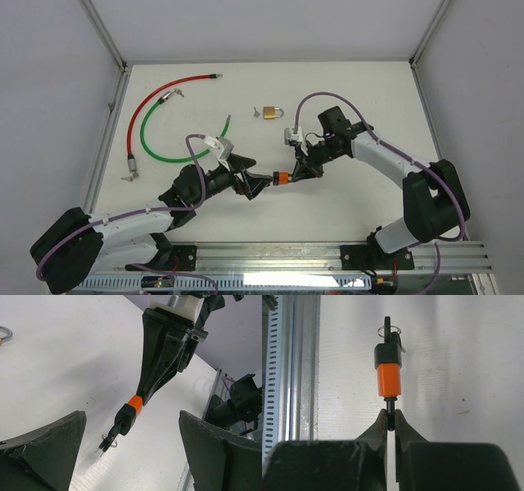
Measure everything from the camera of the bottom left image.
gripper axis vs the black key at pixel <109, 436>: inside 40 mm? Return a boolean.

false

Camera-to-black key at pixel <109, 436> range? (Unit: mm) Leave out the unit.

195

